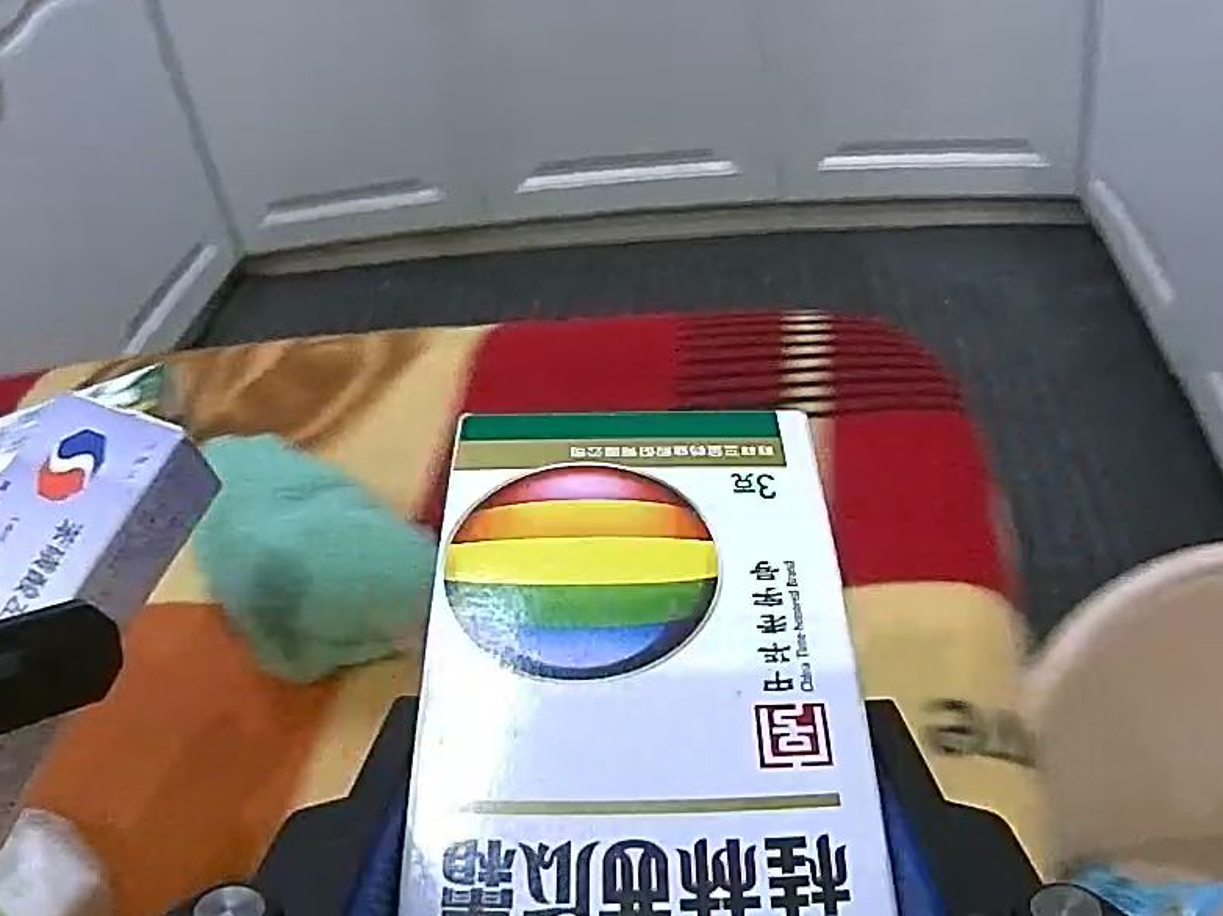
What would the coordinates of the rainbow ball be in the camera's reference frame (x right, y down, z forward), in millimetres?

(-6, 11, 117)

